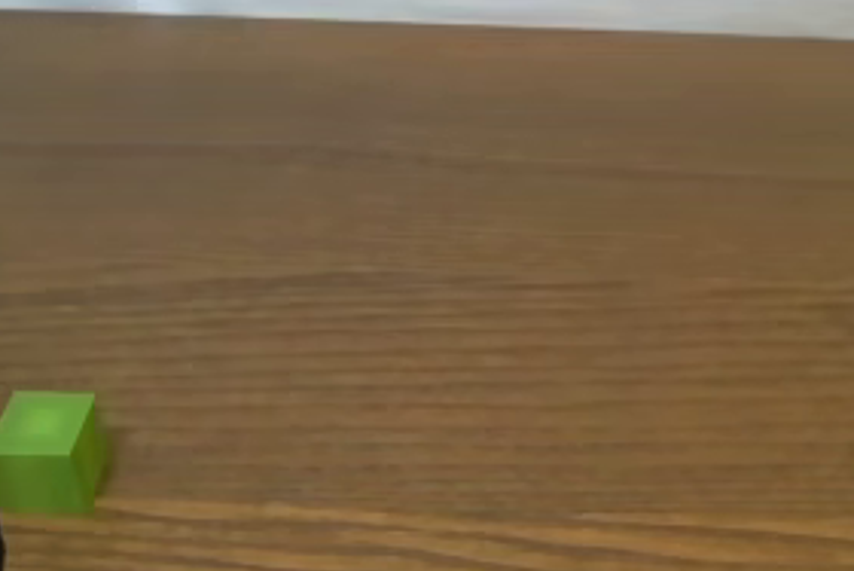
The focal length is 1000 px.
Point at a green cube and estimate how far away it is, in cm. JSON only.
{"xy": [47, 441], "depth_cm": 29.9}
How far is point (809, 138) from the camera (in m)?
0.52
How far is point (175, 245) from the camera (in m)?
0.43
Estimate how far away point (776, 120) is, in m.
0.53
